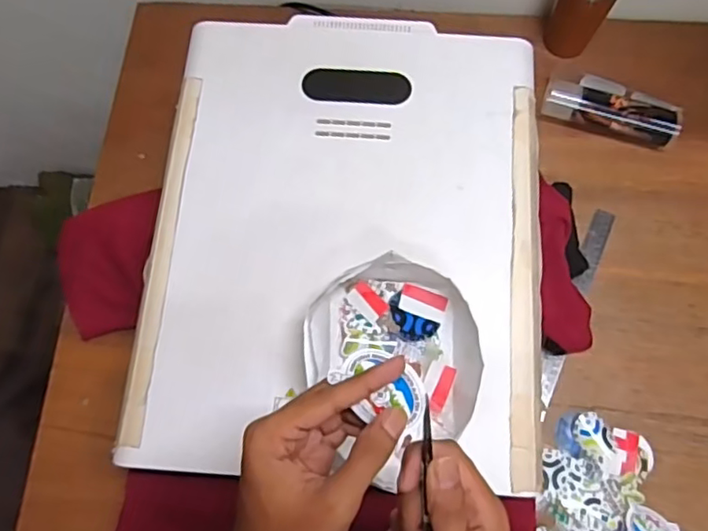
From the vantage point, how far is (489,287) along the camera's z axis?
0.600 m

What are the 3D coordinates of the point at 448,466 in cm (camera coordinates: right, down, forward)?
(5.5, 11.7, 34.4)

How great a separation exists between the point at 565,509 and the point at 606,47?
0.685m

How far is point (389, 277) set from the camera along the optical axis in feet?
1.906

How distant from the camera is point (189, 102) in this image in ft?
2.199

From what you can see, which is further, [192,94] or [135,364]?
[192,94]

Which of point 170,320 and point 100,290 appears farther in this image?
point 100,290

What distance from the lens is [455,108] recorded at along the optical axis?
65.3 centimetres

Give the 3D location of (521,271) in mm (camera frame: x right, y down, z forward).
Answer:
(171, 7, 604)

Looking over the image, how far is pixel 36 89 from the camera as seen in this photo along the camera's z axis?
163.6cm

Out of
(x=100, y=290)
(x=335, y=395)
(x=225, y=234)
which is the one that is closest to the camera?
(x=335, y=395)

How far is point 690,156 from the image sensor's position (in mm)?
822

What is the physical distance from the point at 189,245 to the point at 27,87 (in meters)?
1.324

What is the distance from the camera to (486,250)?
2.001 ft

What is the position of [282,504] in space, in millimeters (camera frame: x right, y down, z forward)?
(-39, 132, 327)

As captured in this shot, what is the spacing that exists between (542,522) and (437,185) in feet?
1.331

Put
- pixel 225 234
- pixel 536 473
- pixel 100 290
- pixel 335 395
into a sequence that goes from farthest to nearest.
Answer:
pixel 100 290
pixel 225 234
pixel 536 473
pixel 335 395

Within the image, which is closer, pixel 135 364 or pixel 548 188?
pixel 135 364

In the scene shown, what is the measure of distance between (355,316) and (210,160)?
9.31 inches

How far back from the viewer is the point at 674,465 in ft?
2.332

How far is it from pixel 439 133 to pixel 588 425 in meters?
0.390

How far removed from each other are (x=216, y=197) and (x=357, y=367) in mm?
337

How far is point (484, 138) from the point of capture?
2.103 ft
